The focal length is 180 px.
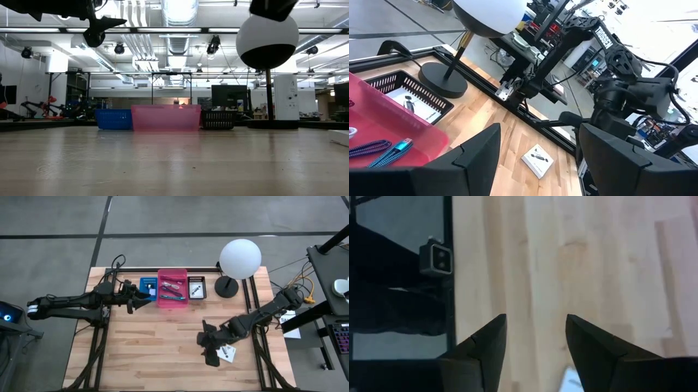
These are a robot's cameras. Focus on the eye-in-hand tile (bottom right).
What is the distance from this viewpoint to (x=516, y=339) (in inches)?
11.13

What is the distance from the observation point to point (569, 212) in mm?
272

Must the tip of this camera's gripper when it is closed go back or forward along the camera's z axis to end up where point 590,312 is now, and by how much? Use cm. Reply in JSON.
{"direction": "forward", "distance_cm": 14.4}

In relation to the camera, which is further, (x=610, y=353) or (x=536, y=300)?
(x=536, y=300)

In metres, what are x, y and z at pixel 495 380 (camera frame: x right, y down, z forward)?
(-0.012, 0.039, 0.079)

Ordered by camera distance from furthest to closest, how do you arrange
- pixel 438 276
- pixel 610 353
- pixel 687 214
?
1. pixel 438 276
2. pixel 687 214
3. pixel 610 353

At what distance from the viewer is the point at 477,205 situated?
0.320 meters

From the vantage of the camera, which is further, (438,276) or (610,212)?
(438,276)

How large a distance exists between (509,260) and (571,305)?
0.123 meters

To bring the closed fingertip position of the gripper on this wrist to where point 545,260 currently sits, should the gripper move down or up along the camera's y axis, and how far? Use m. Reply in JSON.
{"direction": "up", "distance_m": 0.070}

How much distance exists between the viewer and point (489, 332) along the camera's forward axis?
0.078 m

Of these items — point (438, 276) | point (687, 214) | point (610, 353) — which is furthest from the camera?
point (438, 276)

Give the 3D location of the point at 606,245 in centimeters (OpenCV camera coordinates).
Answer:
(12.0, -6.9, 25.3)

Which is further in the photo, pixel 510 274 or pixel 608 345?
pixel 510 274

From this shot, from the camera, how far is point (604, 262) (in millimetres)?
253

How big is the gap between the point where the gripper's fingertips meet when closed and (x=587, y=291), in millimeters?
170

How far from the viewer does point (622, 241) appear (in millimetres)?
247

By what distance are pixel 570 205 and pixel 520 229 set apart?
0.087 metres

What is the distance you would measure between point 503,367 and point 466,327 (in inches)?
3.68

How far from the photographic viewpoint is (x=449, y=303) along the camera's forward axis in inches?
12.66

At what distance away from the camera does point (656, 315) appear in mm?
230

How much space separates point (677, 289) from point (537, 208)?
22.8 cm

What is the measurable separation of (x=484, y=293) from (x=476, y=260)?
0.059 metres

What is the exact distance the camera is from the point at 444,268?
295 millimetres

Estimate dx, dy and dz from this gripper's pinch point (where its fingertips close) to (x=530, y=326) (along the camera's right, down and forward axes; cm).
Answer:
(0.1, 3.3, 16.8)

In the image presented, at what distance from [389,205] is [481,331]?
6.395 ft

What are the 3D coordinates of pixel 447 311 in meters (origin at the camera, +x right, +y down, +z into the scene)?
(-0.137, 0.033, 0.323)
